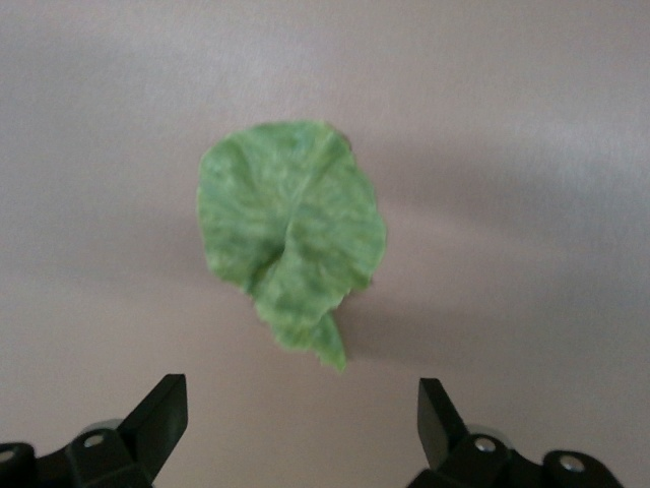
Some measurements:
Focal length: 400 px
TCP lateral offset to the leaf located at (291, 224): 11 mm to the left
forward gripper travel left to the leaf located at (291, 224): 68 mm
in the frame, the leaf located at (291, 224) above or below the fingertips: above
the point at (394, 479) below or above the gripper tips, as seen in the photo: below
